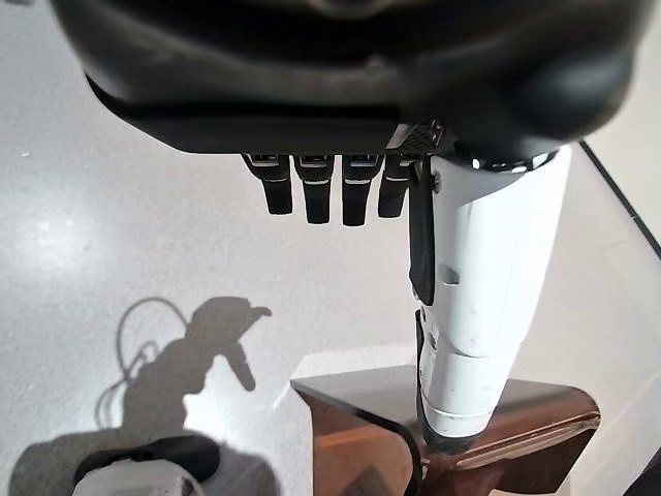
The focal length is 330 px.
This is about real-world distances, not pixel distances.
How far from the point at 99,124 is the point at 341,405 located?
69.1 centimetres

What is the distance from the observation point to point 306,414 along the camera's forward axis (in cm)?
57.8

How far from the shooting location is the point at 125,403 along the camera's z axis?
1.607ft

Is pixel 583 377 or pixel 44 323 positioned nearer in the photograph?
pixel 44 323

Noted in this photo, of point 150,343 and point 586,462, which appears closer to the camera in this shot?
point 150,343

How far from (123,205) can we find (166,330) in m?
0.246

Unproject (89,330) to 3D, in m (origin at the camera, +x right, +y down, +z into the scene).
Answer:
(-0.381, 0.133, 0.510)

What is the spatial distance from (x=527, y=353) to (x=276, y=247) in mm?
687

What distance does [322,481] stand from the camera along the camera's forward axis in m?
0.544

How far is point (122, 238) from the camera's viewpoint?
0.583 meters

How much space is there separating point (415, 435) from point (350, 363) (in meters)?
0.380

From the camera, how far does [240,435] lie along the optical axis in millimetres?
527

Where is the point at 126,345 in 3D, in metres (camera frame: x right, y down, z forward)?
(-0.330, 0.159, 0.519)

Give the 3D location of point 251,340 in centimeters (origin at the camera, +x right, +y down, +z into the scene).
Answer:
(-15.5, 17.3, 59.3)

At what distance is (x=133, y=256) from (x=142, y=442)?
0.290m

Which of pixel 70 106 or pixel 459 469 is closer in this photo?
pixel 459 469

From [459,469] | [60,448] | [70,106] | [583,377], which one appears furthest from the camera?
[583,377]

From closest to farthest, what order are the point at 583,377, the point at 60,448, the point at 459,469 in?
the point at 459,469 → the point at 60,448 → the point at 583,377

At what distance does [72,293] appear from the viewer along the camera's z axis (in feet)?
1.713

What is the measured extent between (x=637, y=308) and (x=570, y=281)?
32.6cm

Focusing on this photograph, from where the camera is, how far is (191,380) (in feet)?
1.748

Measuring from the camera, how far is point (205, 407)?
1.722 feet

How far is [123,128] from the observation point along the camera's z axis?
673 mm
